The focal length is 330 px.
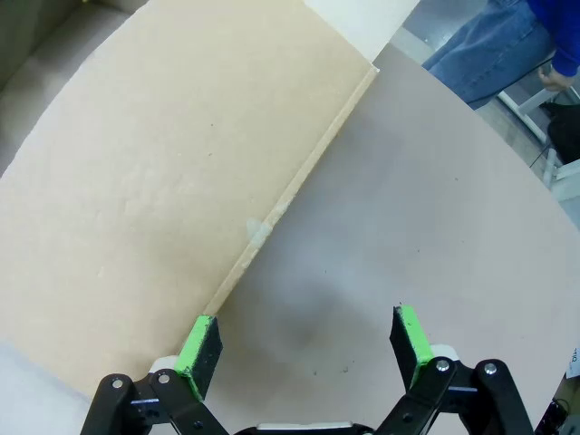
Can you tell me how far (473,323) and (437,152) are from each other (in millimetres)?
149

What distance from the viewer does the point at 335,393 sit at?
9.07 inches

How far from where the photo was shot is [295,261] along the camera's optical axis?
0.807 feet

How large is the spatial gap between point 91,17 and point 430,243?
39.8cm

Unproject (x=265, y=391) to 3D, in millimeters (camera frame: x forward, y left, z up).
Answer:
(232, 14, -124)

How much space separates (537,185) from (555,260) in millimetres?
78

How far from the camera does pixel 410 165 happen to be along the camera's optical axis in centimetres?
25.9

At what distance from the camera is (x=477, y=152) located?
263 mm

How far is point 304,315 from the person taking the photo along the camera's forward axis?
0.786 ft

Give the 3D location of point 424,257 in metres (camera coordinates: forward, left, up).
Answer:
(0.247, -0.111, -0.024)

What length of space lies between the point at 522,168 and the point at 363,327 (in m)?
0.222

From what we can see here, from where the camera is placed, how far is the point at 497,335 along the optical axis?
0.777 ft

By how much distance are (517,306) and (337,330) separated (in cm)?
17.0

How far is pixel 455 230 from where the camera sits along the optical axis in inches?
9.88

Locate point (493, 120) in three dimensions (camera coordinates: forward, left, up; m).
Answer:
(1.109, -0.850, 0.436)

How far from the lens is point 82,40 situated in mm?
258

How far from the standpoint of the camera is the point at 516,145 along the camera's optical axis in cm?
109.4

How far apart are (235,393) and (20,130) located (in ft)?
1.064
